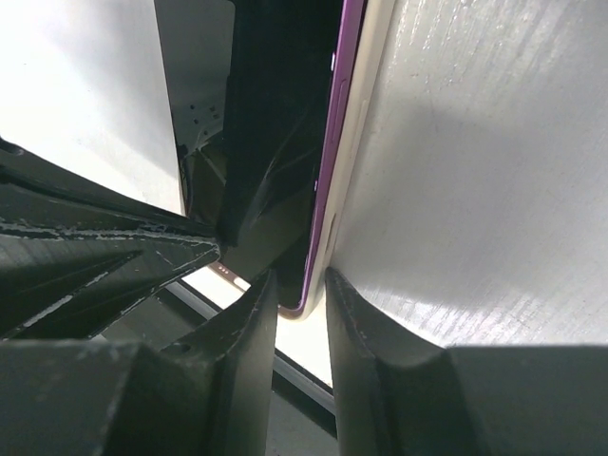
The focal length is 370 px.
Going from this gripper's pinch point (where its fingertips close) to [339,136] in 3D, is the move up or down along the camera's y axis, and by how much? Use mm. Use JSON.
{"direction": "up", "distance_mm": 45}

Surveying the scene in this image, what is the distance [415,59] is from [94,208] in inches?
4.08

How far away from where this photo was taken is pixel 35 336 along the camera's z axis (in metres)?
0.120

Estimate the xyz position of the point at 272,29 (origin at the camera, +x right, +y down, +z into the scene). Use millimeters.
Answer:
(-9, -54, 97)

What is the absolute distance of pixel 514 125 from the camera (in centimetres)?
9.0

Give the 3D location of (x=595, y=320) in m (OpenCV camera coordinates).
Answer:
(0.079, 0.024, 0.100)

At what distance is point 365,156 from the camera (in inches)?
4.64

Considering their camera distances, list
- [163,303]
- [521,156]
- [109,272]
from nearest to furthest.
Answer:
1. [521,156]
2. [109,272]
3. [163,303]

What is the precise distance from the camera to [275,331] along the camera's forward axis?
0.436 feet

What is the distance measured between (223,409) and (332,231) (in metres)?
0.087

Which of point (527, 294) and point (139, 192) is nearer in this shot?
point (527, 294)

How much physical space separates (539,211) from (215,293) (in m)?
0.166

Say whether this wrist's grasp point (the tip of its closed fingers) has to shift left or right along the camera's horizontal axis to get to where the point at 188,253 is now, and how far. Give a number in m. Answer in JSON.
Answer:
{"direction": "left", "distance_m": 0.045}

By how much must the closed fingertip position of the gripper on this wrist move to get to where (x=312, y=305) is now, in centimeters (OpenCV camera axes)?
(0.4, 1.3, 0.9)

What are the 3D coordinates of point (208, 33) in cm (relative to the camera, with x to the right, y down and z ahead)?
(-2.9, -6.1, 11.2)

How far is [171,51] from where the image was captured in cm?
12.8

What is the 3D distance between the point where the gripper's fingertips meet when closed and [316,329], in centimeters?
3.6

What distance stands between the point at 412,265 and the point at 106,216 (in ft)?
0.332

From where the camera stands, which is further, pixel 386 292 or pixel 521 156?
pixel 386 292

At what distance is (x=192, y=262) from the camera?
0.152 m

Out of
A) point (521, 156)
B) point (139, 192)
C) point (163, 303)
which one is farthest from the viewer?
point (163, 303)

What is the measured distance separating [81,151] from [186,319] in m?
0.126

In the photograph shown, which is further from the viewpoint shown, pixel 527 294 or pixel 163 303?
pixel 163 303

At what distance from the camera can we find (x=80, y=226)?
0.362 feet

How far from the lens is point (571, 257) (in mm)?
96

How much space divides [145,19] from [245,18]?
0.233 feet

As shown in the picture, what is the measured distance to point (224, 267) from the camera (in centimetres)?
17.2
